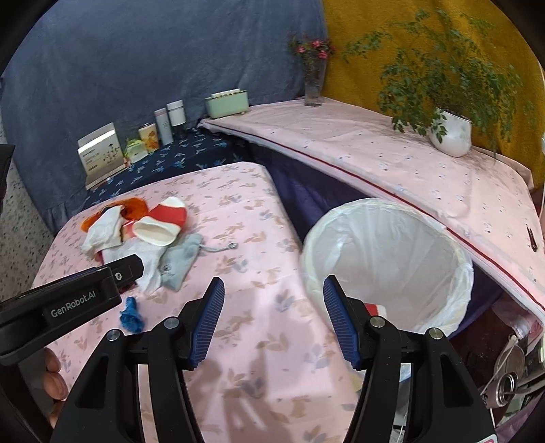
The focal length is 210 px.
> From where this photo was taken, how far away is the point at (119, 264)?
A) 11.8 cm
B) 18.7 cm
A) 11.8 cm
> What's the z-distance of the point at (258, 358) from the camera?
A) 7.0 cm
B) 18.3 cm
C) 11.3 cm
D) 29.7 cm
B) 18.3 cm
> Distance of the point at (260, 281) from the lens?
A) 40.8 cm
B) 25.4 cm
B) 25.4 cm
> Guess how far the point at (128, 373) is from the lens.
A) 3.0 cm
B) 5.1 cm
B) 5.1 cm
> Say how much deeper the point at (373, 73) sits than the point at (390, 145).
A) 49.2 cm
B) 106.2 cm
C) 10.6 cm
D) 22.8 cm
D) 22.8 cm
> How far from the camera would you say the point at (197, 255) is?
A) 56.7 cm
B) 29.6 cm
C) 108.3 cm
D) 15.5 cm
B) 29.6 cm
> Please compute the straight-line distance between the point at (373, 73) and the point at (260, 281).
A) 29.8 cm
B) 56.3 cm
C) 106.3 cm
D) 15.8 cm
C) 106.3 cm
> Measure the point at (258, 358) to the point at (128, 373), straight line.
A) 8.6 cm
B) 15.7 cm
B) 15.7 cm
